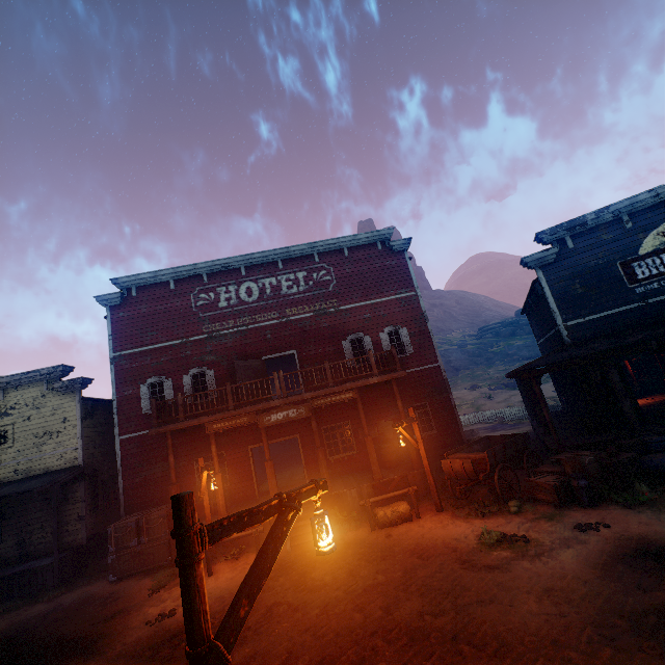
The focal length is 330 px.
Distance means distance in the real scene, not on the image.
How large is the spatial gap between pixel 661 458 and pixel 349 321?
40.3 feet

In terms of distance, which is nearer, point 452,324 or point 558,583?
point 558,583

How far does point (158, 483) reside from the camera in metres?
15.0

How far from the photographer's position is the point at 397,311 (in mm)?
17688

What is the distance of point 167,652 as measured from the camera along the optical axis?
6.72 meters

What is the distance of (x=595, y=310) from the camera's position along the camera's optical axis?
42.0 feet

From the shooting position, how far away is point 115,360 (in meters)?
16.3

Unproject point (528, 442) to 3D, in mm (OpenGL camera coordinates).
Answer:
(6852, -3835, -11633)

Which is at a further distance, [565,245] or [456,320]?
[456,320]

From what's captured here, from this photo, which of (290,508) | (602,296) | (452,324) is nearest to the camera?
(290,508)

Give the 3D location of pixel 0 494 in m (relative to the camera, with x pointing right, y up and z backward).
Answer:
(-12.67, -6.17, -12.69)

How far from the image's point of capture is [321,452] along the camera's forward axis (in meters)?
13.1

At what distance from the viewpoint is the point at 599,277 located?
12.9 meters

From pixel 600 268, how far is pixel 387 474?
11.6 meters

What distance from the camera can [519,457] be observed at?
11180 mm

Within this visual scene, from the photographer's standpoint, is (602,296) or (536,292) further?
(536,292)

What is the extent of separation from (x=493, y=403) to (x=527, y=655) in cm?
3203

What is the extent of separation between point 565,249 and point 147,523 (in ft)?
63.6

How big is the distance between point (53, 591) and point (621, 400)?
20539 millimetres

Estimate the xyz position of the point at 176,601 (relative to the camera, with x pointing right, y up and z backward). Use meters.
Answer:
(-4.22, -7.25, -8.97)

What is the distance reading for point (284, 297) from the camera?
17562 millimetres

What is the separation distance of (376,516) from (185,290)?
13.9m

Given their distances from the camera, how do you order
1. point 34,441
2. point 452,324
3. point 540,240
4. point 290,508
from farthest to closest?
point 452,324 > point 34,441 > point 540,240 > point 290,508
